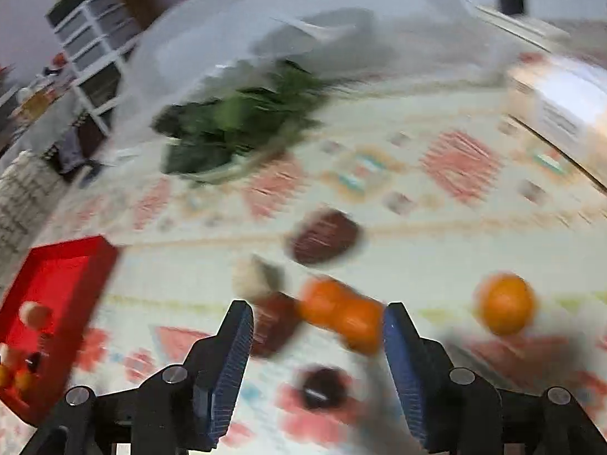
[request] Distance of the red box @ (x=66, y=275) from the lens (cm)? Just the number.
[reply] 37.5
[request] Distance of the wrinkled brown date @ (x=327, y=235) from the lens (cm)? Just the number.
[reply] 24.2
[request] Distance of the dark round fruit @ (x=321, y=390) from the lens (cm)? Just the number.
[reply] 17.3
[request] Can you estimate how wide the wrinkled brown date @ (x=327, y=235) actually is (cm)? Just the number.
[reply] 3.5
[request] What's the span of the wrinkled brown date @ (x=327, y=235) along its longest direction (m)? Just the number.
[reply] 0.051
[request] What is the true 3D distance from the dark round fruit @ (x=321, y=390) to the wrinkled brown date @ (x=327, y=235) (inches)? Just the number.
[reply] 4.3
